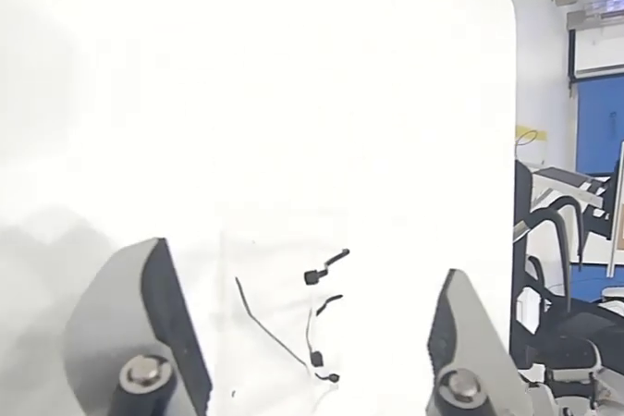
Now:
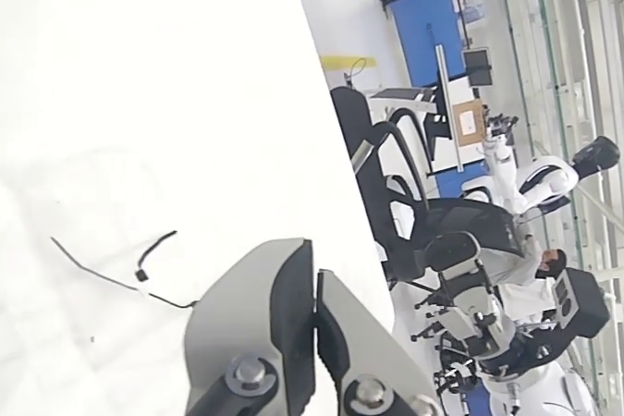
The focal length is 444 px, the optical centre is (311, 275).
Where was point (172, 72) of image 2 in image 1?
[384, 128]
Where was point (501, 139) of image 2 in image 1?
out of view
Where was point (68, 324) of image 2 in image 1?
[220, 371]
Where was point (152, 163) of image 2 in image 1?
[340, 218]
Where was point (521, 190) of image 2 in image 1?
out of view
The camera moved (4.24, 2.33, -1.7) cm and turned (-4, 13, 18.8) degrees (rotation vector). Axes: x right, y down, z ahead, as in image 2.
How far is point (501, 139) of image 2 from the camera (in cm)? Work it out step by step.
In image 1: out of view, so can't triangulate
Depth ≈ 226.0 cm
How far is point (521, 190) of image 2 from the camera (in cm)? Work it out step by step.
In image 1: out of view, so can't triangulate
Depth ≈ 242.9 cm
